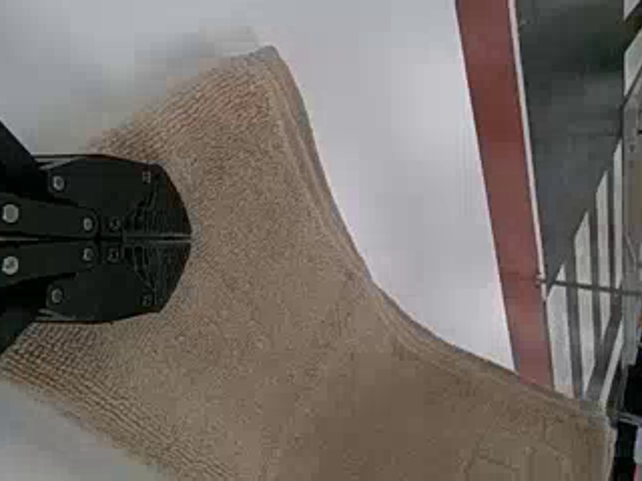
Prompt: At what distance from the camera does the spot at pixel [610, 381] appear? Give it in centimeters.
Response: Around 610.1 centimetres.

Prompt: At what distance from the camera does the spot at pixel [326, 147] appear? Give it in centimeters.
Response: Around 29.0 centimetres.

Prompt: At what distance from the camera does the spot at pixel [552, 197] appear? Give it in centimeters.
Response: Around 341.5 centimetres.

Prompt: At what distance from the camera does the spot at pixel [151, 55] appear? Give it in centimeters.
Response: Around 20.1 centimetres.

Prompt: At what distance from the camera does the spot at pixel [87, 97] appear? Give it in centimeters.
Response: Around 18.3 centimetres.

